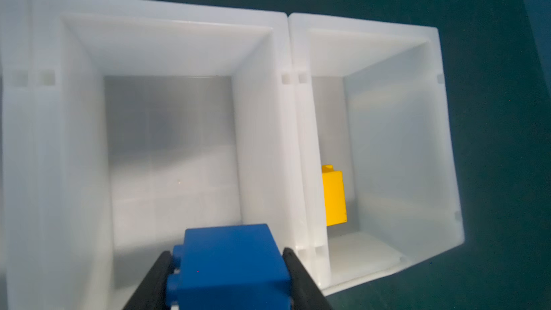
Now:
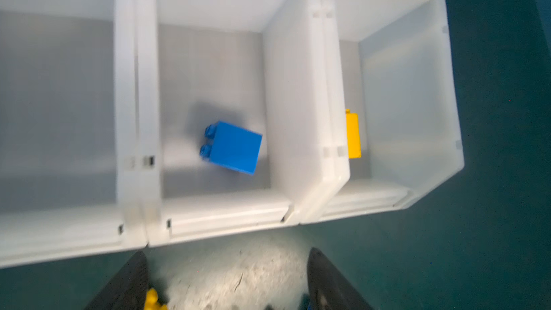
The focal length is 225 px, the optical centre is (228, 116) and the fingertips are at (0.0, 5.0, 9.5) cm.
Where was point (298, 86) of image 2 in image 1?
[269, 161]
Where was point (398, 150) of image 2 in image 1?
[391, 208]
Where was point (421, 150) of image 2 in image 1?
[416, 214]
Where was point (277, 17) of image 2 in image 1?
[246, 66]
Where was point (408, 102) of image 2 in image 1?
[400, 157]
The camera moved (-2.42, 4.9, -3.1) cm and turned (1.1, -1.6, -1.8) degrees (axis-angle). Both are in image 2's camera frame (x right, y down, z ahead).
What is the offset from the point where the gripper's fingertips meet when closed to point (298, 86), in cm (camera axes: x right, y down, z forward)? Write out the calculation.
Match in image 1: (269, 161)
Lens distortion: small
Without the rotation = (269, 161) rotated by (-1.1, 1.6, 1.8) degrees = (274, 167)
Parallax in y = 167 - 86 = 81 px
Pixels from centre = 167 - 116 = 51 px
Depth = (focal length * move down - pixels from centre * move ahead) / parallax = (225 * 4.9 - 51 * (-3.1)) / 81 = (1102.5 - (-158.1)) / 81 = 1260.6 / 81 = 15.6 cm
Right of the camera = (x - centre x) * depth / focal length = (298 - 228) * 15.6 / 225 = 4.9 cm
Down from the camera = (y - centre y) * depth / focal length = (86 - 116) * 15.6 / 225 = -2.1 cm
Offset = (right, down, depth) - fingertips = (4.9, -2.1, 15.6) - (0.0, 5.0, 9.5) = (4.9, -7.1, 6.1) cm
Between the fingers? no
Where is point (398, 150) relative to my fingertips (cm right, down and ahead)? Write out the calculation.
Match in image 1: (391, 208)
Lens distortion: small
Without the rotation = (391, 208) rotated by (-1.1, 1.6, 1.8) degrees = (399, 220)
Parallax in y = 220 - 150 = 70 px
Pixels from centre = 220 - 116 = 104 px
Depth = (focal length * move down - pixels from centre * move ahead) / parallax = (225 * 4.9 - 104 * (-3.1)) / 70 = (1102.5 - (-322.4)) / 70 = 1424.9 / 70 = 20.4 cm
Right of the camera ~ 15.6 cm
Down from the camera ~ 2.9 cm
Offset = (right, down, depth) - fingertips = (15.6, 2.9, 20.4) - (0.0, 5.0, 9.5) = (15.6, -2.1, 10.9) cm
Between the fingers? no
